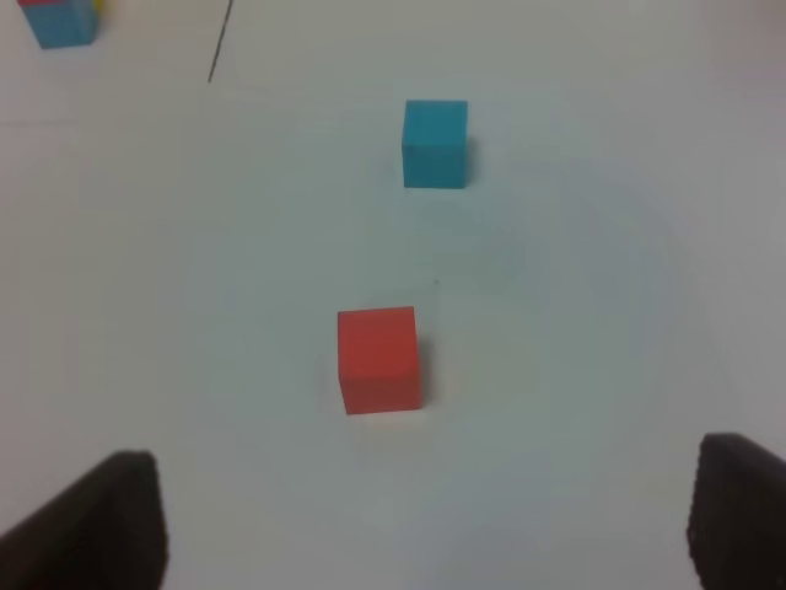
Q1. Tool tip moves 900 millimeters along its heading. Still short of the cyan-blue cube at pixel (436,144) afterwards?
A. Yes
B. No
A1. B. No

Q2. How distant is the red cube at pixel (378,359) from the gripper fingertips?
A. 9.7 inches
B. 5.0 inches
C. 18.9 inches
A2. A. 9.7 inches

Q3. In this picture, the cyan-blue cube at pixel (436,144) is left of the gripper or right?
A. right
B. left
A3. A. right

